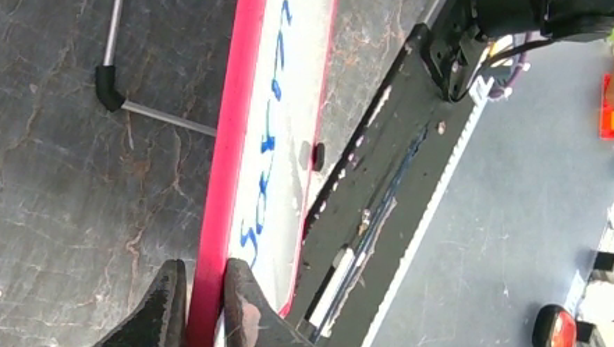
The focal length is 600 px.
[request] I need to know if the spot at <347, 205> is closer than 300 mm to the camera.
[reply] no
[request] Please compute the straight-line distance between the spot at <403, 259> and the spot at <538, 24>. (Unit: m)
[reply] 0.234 m
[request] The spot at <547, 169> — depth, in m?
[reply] 0.773 m
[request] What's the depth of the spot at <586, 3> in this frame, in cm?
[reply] 51.0 cm
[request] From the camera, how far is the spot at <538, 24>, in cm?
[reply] 56.1 cm
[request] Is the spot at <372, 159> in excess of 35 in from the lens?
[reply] no
